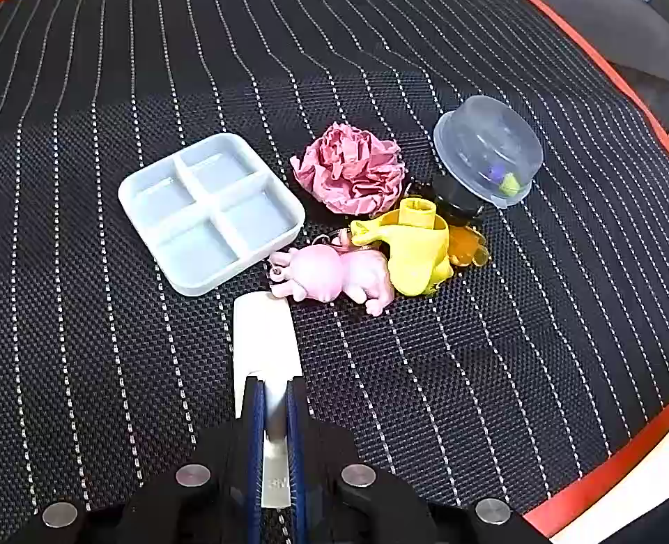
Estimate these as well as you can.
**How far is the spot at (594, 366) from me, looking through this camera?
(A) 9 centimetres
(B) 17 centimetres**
(B) 17 centimetres

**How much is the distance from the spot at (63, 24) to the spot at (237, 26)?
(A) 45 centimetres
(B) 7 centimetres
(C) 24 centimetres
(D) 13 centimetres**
(D) 13 centimetres

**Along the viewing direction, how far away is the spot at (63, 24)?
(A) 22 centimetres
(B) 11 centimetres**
(A) 22 centimetres

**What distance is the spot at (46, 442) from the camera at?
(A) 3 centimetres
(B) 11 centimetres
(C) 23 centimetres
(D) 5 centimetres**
(B) 11 centimetres

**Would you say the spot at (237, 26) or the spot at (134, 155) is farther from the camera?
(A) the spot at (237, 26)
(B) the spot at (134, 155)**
(A) the spot at (237, 26)

